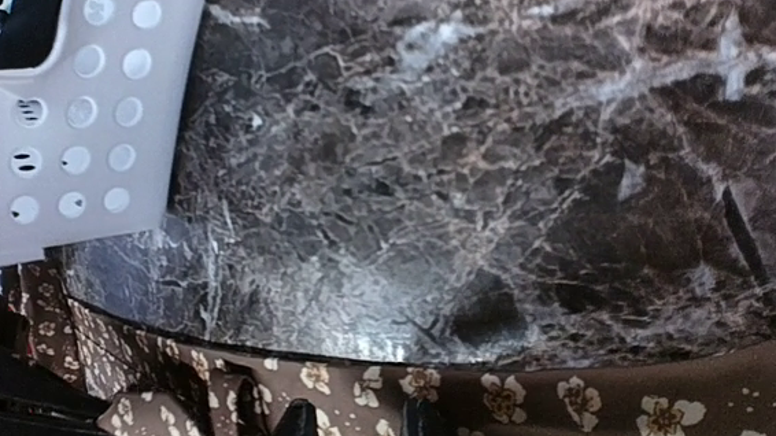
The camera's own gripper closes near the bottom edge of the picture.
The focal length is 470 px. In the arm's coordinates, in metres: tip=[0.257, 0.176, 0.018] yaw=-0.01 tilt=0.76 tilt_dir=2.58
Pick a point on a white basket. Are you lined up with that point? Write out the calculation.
White basket: at (51, 155)
Spot straight below the gripper: (381, 404)
Error right in the image ≈ -0.083 m
Error up in the image ≈ 0.058 m
Image right, in the arm's axes = (cos(yaw), sin(yaw)) = (cos(-0.01), sin(-0.01)) = (1.000, -0.010)
Image up, in the arm's axes = (-sin(yaw), cos(yaw)) = (0.010, 1.000)
Move = error right * image right + error up * image up = -0.083 * (1.000, -0.010) + 0.058 * (0.010, 1.000) = (-0.082, 0.059) m
New position = tip + move = (0.257, 0.176) + (-0.082, 0.059) = (0.175, 0.235) m
Length of the move = sqrt((-0.082)^2 + 0.059^2) = 0.101 m
Lined up (within 0.02 m)? 0.101 >= 0.02, so no
